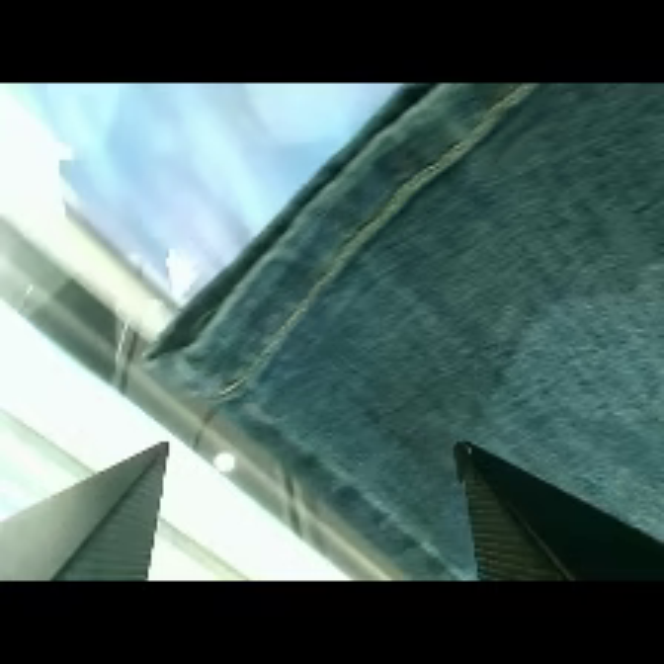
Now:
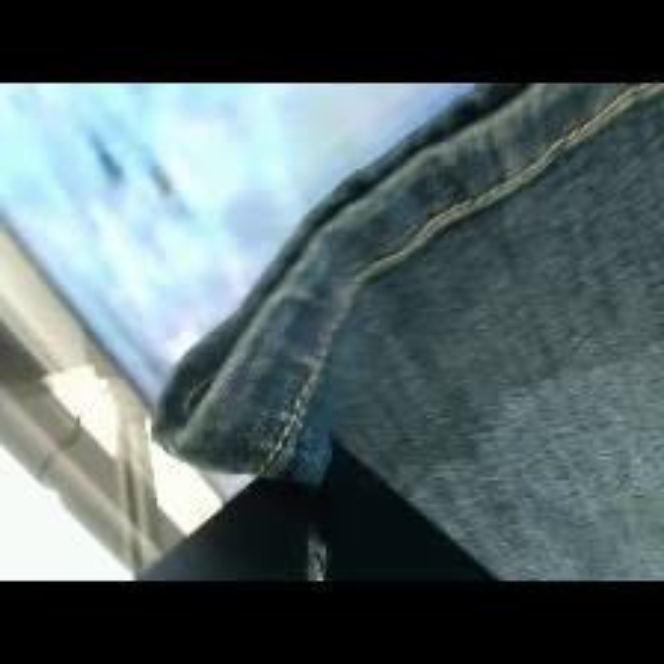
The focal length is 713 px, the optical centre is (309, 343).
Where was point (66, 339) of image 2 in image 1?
[152, 304]
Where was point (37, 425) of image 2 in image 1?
[141, 372]
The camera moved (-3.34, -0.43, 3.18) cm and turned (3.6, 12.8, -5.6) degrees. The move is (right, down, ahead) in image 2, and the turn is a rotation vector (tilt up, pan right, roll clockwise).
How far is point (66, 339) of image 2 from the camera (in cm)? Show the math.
In image 1: (152, 304)
Lens distortion: small
With the camera's turn undone = (152, 304) rotated by (-3.6, -12.8, 5.6) degrees = (-23, 323)
Shift in x = -23 − 66 = -89 px
Pixels from centre = -23 − 309 = -332 px
Depth = (focal length × move right − pixels from centre × move ahead) / shift = (713 × (-3.34) − (-332) × 3.18) / (-89) = (-2381.42 − (-1055.76)) / (-89) = -1325.66 / (-89) = 14.9 cm
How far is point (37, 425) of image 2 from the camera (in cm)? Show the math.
In image 1: (141, 372)
Lens distortion: small
With the camera's turn undone = (141, 372) rotated by (-3.6, -12.8, 5.6) degrees = (-45, 395)
Shift in x = -45 − 37 = -82 px
Pixels from centre = -45 − 309 = -354 px
Depth = (focal length × move right − pixels from centre × move ahead) / shift = (713 × (-3.34) − (-354) × 3.18) / (-82) = (-2381.42 − (-1125.72)) / (-82) = -1255.7 / (-82) = 15.3 cm
